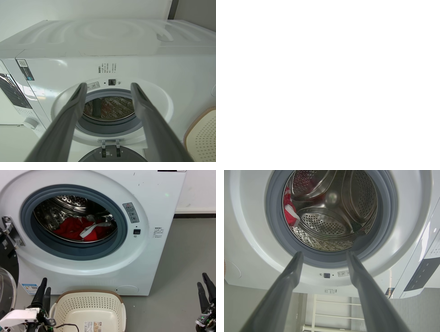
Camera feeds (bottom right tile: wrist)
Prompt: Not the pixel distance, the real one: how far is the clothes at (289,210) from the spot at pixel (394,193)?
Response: Straight line: 34.4cm.

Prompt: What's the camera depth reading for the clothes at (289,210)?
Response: Roughly 41.1cm.

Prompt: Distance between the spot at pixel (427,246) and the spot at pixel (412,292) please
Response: Close to 21.8cm.

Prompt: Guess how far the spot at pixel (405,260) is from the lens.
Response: Roughly 34.4cm from the viewpoint.

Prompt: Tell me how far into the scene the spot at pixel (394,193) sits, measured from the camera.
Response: I'd estimate 26.0cm.

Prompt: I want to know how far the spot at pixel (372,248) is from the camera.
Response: 34.0cm.

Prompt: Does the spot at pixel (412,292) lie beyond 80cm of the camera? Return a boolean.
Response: False

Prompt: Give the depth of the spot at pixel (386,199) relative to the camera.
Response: It's about 26.4cm away.

